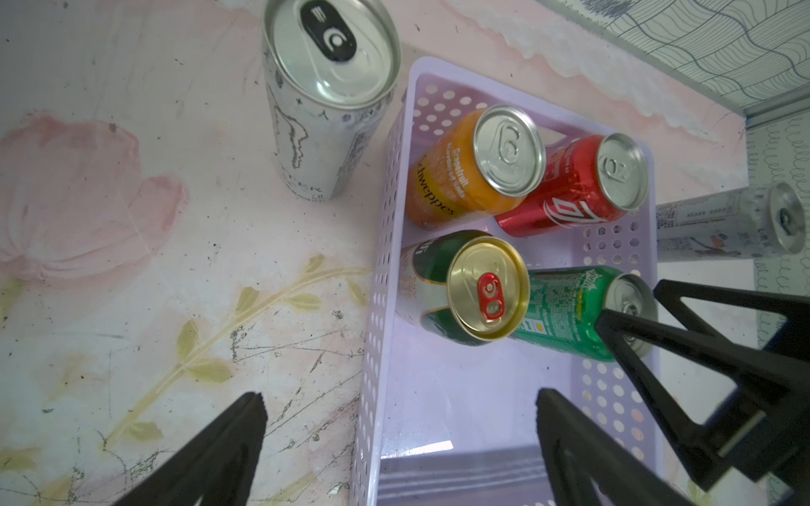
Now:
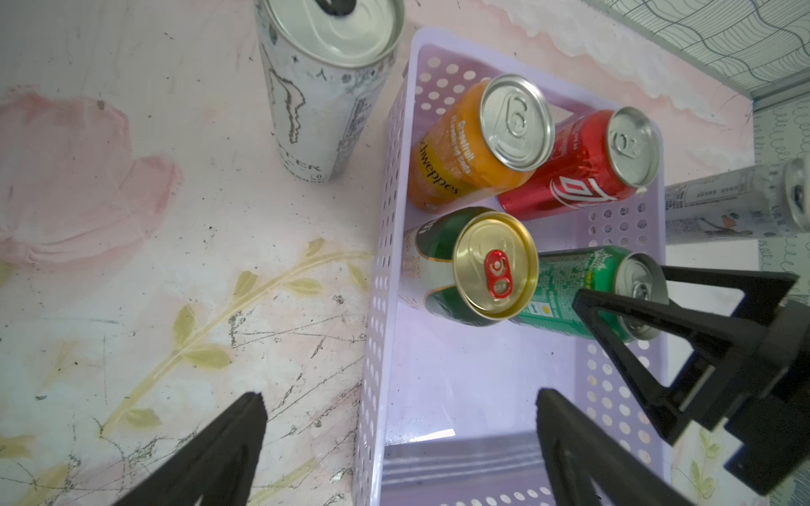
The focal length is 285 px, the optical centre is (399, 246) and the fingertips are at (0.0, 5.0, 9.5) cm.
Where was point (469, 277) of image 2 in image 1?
[462, 298]
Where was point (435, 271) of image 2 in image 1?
[430, 293]
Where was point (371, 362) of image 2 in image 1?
[369, 377]
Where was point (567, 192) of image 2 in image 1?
[560, 213]
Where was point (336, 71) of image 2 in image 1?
[337, 112]
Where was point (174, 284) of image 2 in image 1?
[178, 300]
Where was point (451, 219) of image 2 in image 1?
[446, 241]
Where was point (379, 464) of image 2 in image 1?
[376, 478]
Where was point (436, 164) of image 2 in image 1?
[432, 187]
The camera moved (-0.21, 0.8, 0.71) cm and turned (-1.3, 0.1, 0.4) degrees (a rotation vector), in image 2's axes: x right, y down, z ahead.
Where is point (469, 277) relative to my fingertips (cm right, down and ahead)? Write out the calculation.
Same point in image 1: (462, 298)
Lens distortion: small, but non-square pixels can throw off triangulation
Depth ≈ 14.8 cm
Right of the camera = (x - centre x) × depth / focal length = (469 - 399) × 14.8 / 285 = 3.6 cm
Down from the camera = (y - centre y) × depth / focal length = (277 - 246) × 14.8 / 285 = 1.6 cm
From the fingertips = (right, down, depth) - fingertips = (3.6, 1.6, 14.8) - (0.0, 5.0, 9.5) = (3.6, -3.4, 5.3) cm
Between the fingers? no
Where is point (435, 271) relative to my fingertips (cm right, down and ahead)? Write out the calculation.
Same point in image 1: (430, 293)
Lens distortion: small, but non-square pixels can throw off triangulation
Depth ≈ 15.4 cm
Right of the camera = (x - centre x) × depth / focal length = (435 - 399) × 15.4 / 285 = 1.9 cm
Down from the camera = (y - centre y) × depth / focal length = (271 - 246) × 15.4 / 285 = 1.4 cm
From the fingertips = (right, down, depth) - fingertips = (1.9, 1.4, 15.4) - (0.0, 5.0, 9.5) = (1.9, -3.6, 5.9) cm
Between the fingers? no
